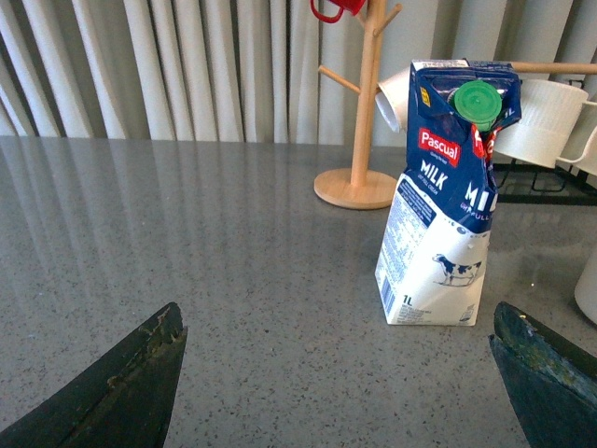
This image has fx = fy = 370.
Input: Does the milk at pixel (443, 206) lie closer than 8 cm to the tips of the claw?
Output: No
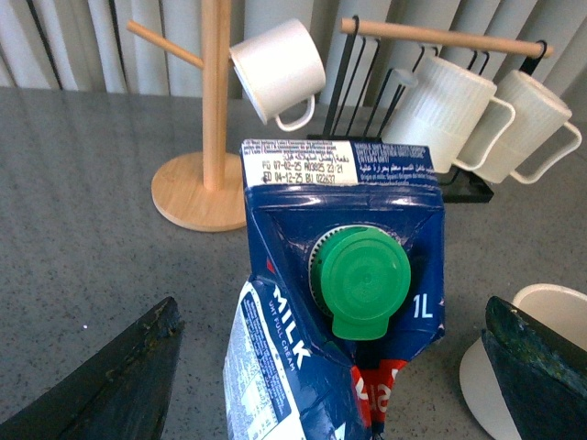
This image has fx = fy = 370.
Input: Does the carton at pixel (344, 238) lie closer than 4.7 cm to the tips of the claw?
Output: Yes
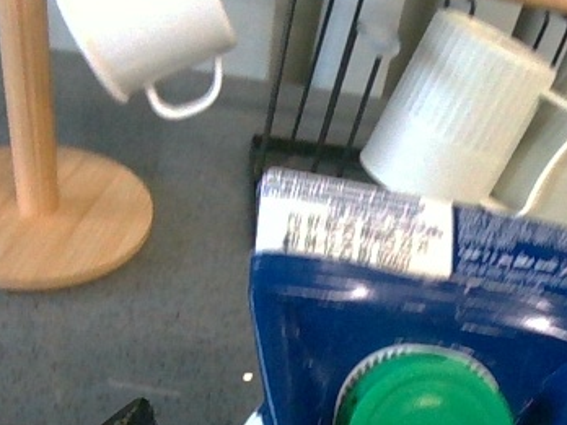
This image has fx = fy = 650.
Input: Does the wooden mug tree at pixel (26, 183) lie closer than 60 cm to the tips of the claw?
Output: Yes
